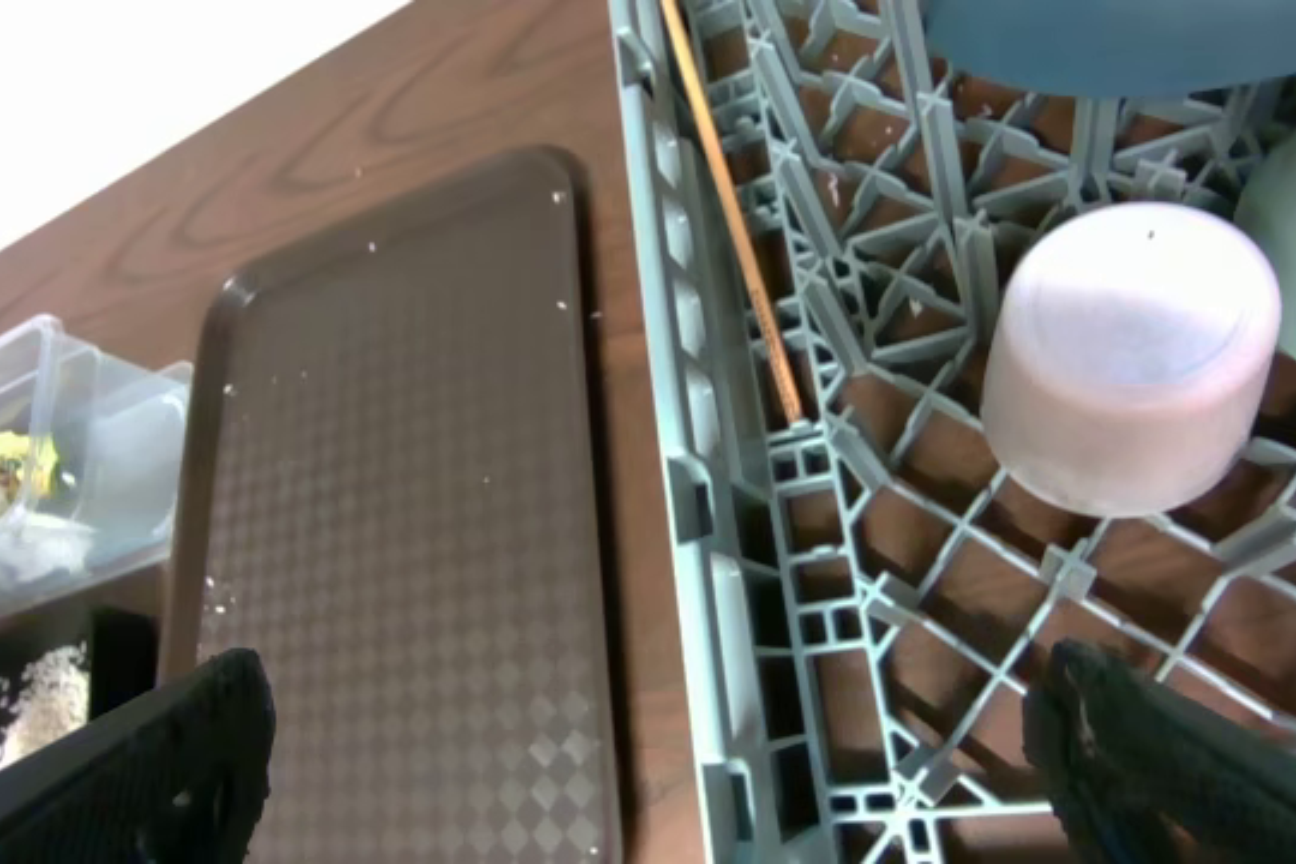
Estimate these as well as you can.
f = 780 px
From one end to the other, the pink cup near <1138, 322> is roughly 8.8 centimetres.
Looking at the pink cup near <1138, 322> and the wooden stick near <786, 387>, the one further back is the wooden stick.
